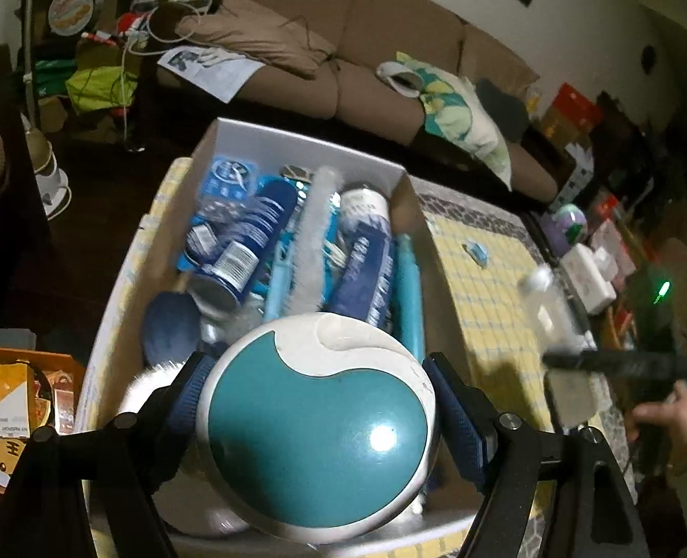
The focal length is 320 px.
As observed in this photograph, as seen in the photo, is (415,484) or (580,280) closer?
(415,484)

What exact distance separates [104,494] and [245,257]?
20.9cm

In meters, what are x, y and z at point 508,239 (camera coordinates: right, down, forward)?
(0.381, -0.087, 0.658)

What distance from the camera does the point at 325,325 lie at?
0.106 metres

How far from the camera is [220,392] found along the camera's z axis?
8.9cm

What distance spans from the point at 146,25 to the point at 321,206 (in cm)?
99.6

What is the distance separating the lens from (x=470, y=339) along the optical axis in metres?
0.418

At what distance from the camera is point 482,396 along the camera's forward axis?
0.288ft

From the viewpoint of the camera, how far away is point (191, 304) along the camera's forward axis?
0.211 metres

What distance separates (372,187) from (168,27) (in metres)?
0.920

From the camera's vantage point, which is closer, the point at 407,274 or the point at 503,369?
the point at 407,274

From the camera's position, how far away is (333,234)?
0.343 metres

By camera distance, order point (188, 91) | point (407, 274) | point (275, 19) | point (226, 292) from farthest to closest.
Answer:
1. point (275, 19)
2. point (188, 91)
3. point (407, 274)
4. point (226, 292)

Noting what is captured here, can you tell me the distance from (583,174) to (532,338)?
6.564 feet

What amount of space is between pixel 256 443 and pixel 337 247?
0.263 metres

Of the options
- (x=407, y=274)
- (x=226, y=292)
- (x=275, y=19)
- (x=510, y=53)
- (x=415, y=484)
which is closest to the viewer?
(x=415, y=484)

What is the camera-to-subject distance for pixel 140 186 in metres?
0.853

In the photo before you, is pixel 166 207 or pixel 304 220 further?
pixel 304 220

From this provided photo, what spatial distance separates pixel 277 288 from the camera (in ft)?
0.942

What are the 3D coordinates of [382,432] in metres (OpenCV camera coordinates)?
(0.012, 0.045, 0.086)

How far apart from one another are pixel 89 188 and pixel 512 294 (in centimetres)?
120.0

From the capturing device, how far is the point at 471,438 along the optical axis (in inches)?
2.92

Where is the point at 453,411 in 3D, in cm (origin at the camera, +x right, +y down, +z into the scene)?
(3.4, 4.1, 8.8)
